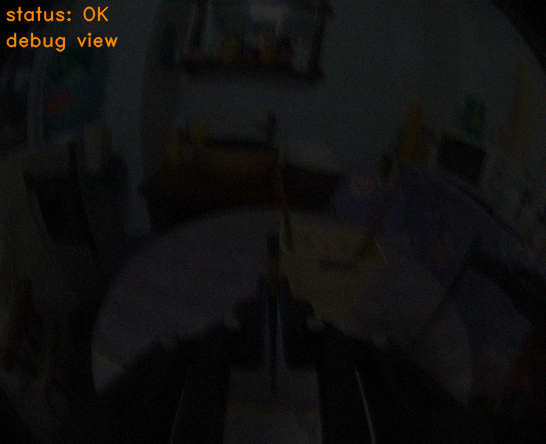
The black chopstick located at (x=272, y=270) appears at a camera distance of 0.116 m.
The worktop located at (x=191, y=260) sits 0.413 m from the camera.
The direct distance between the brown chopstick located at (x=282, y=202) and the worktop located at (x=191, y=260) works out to 0.248 m.
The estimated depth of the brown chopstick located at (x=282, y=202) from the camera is 0.281 m.
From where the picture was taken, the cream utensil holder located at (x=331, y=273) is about 0.252 m away.
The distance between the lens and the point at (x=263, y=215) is 0.611 m.
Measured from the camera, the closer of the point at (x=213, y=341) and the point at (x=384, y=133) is the point at (x=213, y=341).
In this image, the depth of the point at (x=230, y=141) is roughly 0.980 m.
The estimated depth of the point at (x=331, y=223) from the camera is 0.623 m.
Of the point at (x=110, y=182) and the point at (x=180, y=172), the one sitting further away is the point at (x=180, y=172).
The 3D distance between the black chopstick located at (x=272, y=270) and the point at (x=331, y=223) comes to 0.539 m.
